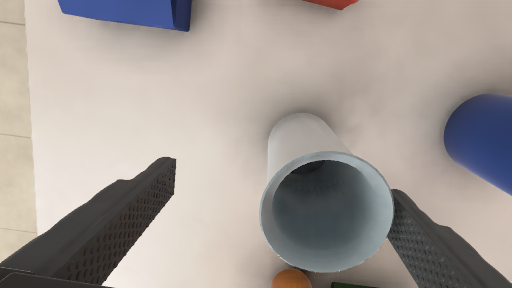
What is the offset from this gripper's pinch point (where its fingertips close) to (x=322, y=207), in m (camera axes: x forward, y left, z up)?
(0.027, -0.033, -0.015)

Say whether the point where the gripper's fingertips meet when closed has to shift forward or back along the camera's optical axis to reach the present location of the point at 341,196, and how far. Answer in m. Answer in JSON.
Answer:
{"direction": "forward", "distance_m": 0.023}

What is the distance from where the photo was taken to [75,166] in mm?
312

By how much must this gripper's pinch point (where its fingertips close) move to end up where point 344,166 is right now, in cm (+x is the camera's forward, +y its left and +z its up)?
(3.8, -5.1, 1.3)

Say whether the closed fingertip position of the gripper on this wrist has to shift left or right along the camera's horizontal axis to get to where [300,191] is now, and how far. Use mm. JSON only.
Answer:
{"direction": "right", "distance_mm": 22}

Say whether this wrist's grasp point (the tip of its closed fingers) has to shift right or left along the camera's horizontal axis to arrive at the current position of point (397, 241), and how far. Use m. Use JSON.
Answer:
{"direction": "right", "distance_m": 0.060}

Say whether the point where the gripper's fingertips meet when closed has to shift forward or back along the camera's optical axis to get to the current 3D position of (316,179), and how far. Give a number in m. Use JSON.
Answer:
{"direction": "forward", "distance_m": 0.074}

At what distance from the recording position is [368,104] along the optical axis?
288 millimetres

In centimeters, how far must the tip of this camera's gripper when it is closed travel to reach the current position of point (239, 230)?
13.4

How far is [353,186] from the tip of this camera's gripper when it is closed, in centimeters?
5.2

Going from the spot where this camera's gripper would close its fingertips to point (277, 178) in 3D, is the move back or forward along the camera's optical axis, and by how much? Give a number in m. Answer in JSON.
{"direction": "back", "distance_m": 0.042}

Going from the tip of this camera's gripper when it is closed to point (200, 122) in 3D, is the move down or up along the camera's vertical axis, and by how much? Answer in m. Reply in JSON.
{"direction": "up", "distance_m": 0.048}

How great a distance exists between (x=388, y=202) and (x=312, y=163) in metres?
0.131

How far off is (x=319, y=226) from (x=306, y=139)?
57 mm

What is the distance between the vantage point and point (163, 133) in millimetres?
301

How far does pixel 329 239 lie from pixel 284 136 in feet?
0.243

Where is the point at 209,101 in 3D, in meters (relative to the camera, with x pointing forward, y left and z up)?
(0.292, 0.041, 0.037)

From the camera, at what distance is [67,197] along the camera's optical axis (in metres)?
0.321

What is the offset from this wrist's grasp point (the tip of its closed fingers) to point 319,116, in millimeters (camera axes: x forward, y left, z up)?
(86, -42, 53)

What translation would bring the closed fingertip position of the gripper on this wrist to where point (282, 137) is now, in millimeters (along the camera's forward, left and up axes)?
(26, -5, 34)
